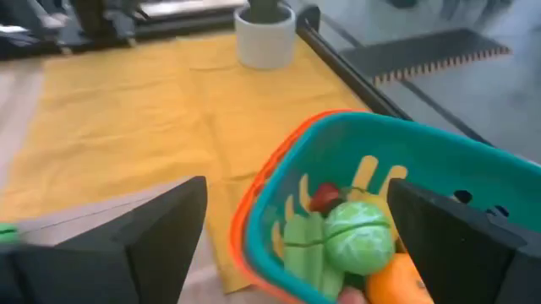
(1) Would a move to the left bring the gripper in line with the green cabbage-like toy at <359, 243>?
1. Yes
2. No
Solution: 2
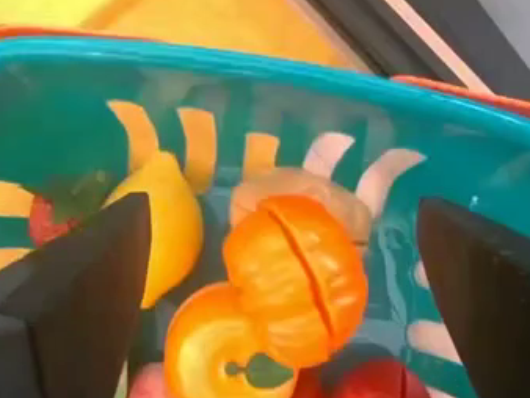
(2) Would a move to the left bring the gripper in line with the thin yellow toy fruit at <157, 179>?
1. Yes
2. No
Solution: 1
